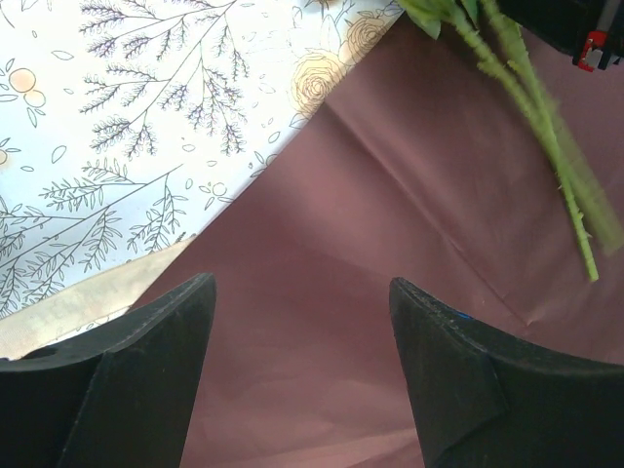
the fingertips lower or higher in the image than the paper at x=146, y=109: lower
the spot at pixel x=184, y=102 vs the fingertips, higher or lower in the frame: higher
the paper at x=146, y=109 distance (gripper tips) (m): 0.138
